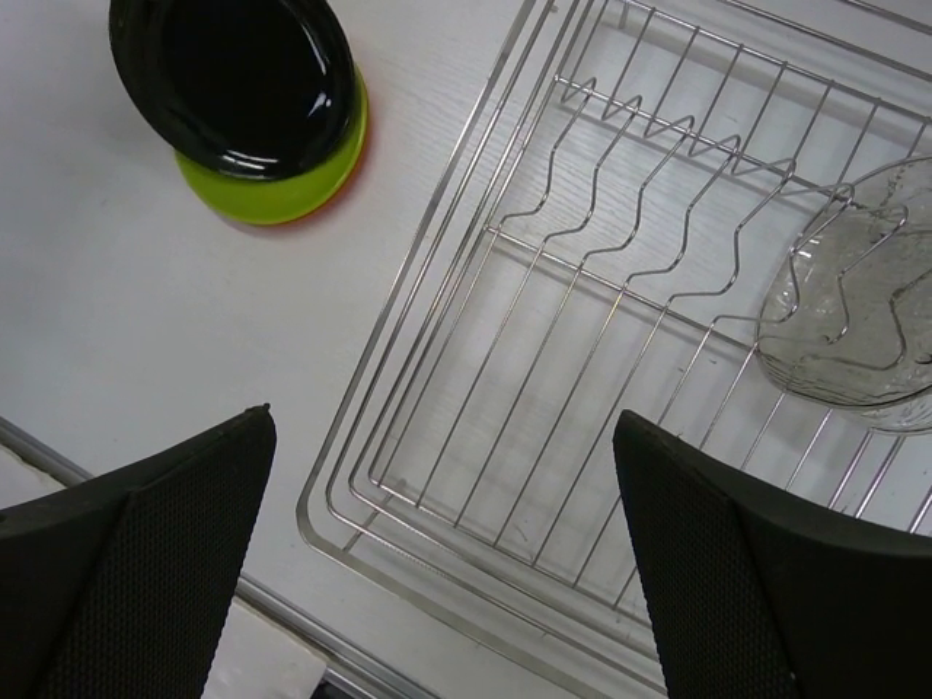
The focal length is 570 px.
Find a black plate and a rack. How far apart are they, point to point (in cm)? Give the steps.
Black plate: at (243, 83), depth ~ 37.4 cm
Rack: at (645, 174), depth ~ 39.0 cm
Gap in the image plane ~ 27.6 cm
Depth gap = 39.0 - 37.4 = 1.6 cm
Straight-line distance = sqrt(gap in the image plane**2 + depth gap**2) = sqrt(27.6**2 + 1.6**2) = 27.6 cm
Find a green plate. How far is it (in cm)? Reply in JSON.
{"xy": [286, 200], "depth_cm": 40.9}
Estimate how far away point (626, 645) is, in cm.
40.0
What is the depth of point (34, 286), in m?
0.467
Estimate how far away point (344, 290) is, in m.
0.426
